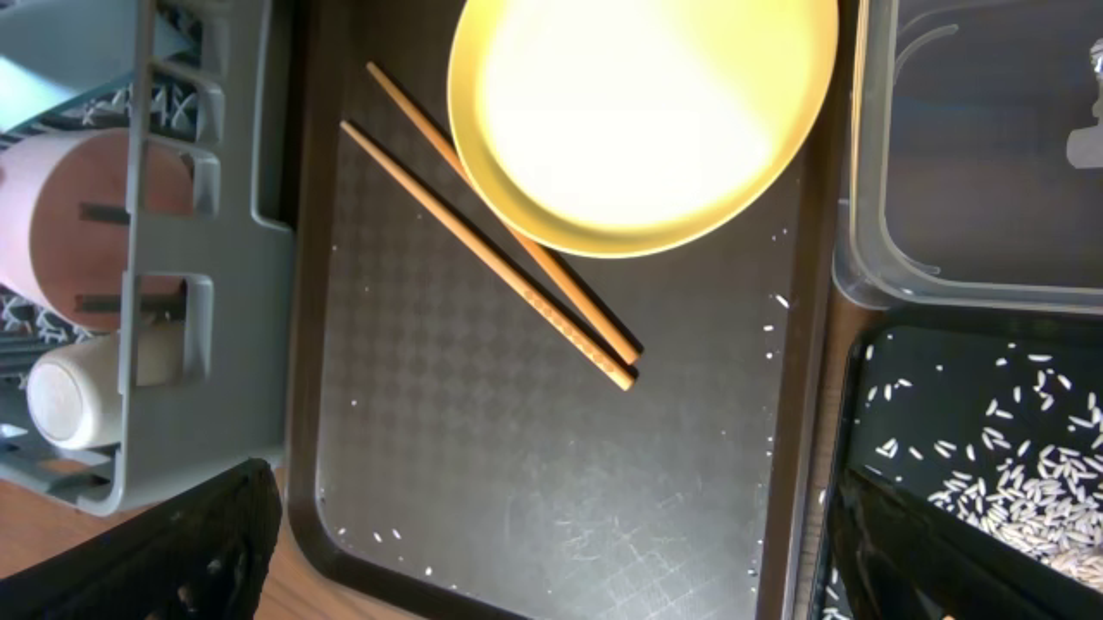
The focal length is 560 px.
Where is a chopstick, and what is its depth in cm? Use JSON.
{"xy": [560, 321], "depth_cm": 29.3}
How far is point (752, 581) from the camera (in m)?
0.256
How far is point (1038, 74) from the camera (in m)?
0.210
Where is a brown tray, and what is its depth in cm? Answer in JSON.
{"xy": [579, 496], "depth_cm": 29.2}
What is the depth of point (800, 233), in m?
0.247
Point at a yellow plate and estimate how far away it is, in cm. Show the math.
Pixel: (633, 104)
Opposite edges: (452, 129), (809, 129)
Span in pixels = 809 − 452 = 357 px
True span ≈ 17.5 cm
Distance = focal length × true span / span in pixels = 560 × 17.5 / 357 = 27.5 cm
